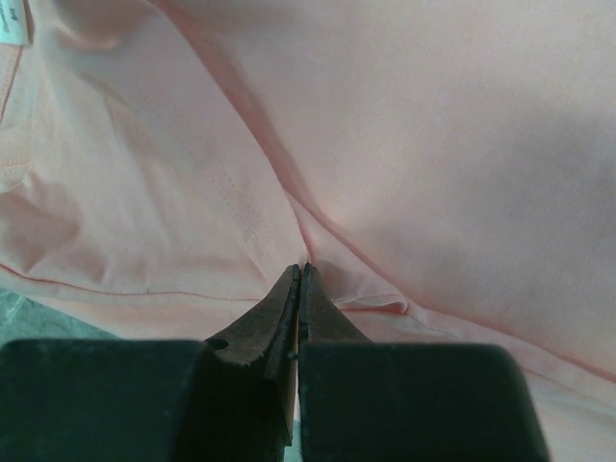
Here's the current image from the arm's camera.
Input: How far away from the viewer does the pink cloth at pixel (434, 126) sit? A rough figure will do.
Output: About 14 cm from the camera.
Input: Kindly provide the distance between the pink cloth at pixel (434, 126) and the surface at (378, 277). A rough figure will do.
Output: The distance is about 6 cm.
Input: What's the range from the camera to the surface at (378, 277)? A rough figure will do.
Output: About 15 cm.
Input: distance from camera to the surface at (577, 146)? A rough figure will do.
Output: I'd estimate 13 cm.
Input: How far is the surface at (232, 83) from me, looking through this camera? A rough figure will do.
Output: It's about 16 cm away.
Input: Judging by depth only, is the surface at (320, 319) nearer to the viewer than the surface at (183, 337)?
Output: yes
Input: The surface at (577, 146) from the surface at (320, 319), distance? A rough figure will do.
Output: That's roughly 10 cm.
Input: what is distance of the surface at (498, 187) to the camera
A rough figure will do.
Output: Looks like 14 cm.
